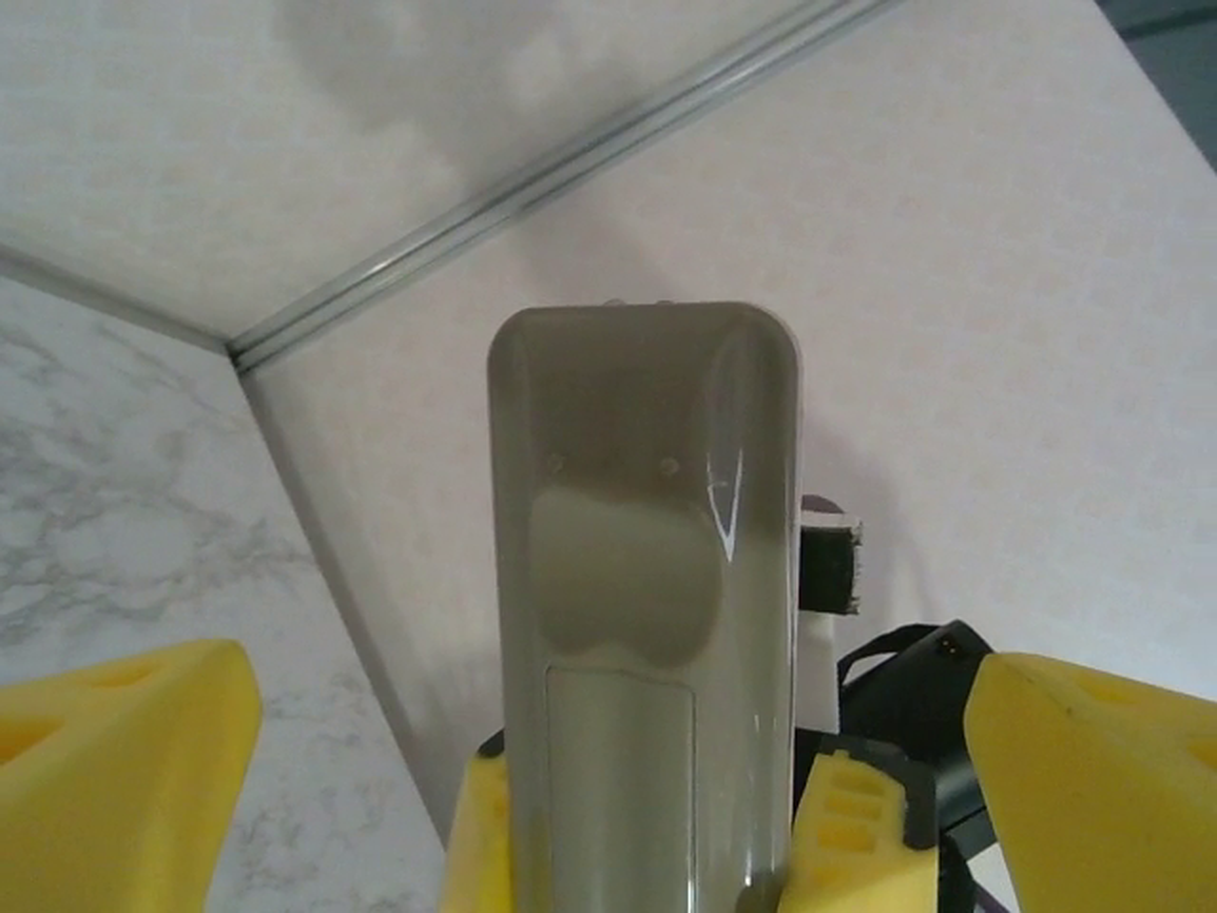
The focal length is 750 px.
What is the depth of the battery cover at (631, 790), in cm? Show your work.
Real span ≈ 2.2 cm
Endpoints: (550, 790), (691, 790)
Span in the image = 691 − 550 = 141 px
Distance from the camera = focal length × real span ÷ span in the image = 750 × 2.2 ÷ 141 = 11.7 cm
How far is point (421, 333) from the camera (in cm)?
80.0
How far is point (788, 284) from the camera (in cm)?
74.2
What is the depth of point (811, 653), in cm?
20.2
